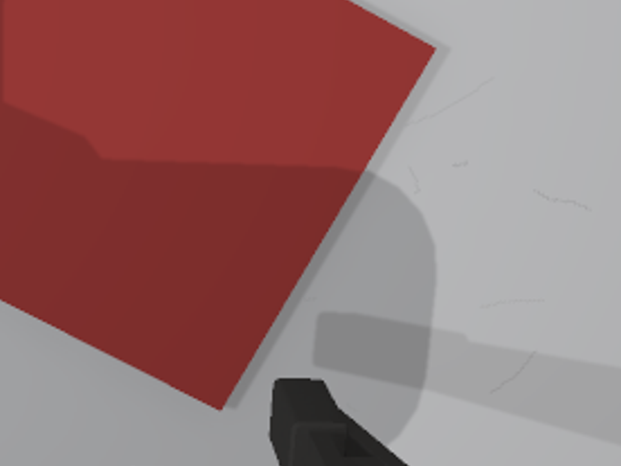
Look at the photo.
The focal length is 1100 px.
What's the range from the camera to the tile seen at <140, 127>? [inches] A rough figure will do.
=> About 9 inches.
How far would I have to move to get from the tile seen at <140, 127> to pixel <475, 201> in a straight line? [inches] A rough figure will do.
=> About 3 inches.
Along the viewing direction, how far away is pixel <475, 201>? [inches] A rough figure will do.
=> About 10 inches.
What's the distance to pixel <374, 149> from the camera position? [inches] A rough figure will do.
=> About 10 inches.
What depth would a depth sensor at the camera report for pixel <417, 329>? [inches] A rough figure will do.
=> About 10 inches.
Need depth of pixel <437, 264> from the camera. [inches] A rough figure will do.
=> About 10 inches.
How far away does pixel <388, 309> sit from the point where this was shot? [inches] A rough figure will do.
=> About 10 inches.
